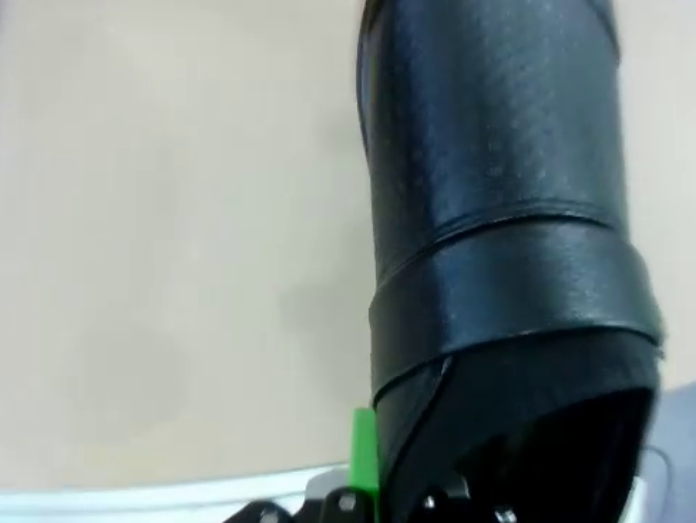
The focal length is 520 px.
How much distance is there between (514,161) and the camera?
97 mm

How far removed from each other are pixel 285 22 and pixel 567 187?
0.277 meters

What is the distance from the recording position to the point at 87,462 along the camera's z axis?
345 mm

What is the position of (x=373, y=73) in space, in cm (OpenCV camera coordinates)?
(0.6, -4.5, 11.9)

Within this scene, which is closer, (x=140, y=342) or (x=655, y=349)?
(x=655, y=349)

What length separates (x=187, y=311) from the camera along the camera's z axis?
0.337 m

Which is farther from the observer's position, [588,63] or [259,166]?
[259,166]

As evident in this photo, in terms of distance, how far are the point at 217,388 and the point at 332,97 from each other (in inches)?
8.32

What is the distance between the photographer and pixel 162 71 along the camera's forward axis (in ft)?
1.028

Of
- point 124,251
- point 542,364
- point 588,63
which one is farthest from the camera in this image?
point 124,251

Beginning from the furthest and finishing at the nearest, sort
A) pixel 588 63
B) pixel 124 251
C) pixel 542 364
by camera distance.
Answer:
pixel 124 251, pixel 588 63, pixel 542 364

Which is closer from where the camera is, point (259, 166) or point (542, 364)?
point (542, 364)

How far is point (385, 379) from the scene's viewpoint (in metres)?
0.102

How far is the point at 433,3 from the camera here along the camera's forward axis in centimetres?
10.9

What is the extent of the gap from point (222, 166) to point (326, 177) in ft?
0.223

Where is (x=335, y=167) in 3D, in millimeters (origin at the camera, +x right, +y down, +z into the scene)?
(-9, -61, 334)

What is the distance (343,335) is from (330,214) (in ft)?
0.270

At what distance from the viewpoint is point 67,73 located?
30.5 cm

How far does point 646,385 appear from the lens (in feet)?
0.274

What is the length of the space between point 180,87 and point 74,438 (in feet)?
0.870

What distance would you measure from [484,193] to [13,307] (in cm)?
35.6

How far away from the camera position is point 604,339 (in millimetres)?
83

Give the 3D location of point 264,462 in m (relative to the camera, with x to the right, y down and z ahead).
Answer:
(-0.063, 0.146, 0.358)
